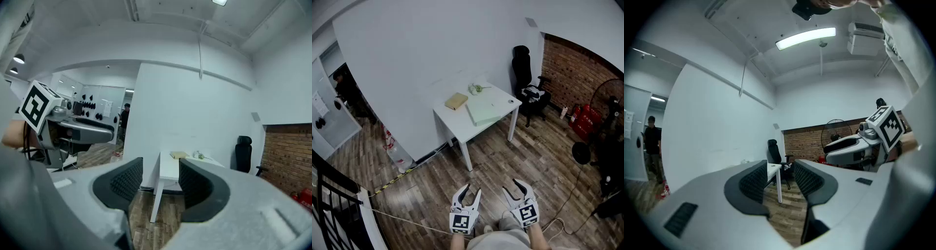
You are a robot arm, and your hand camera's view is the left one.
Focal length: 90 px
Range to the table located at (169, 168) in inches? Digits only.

30

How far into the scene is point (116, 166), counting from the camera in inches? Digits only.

3

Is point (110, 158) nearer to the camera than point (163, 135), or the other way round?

point (163, 135)

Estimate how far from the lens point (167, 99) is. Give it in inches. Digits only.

46

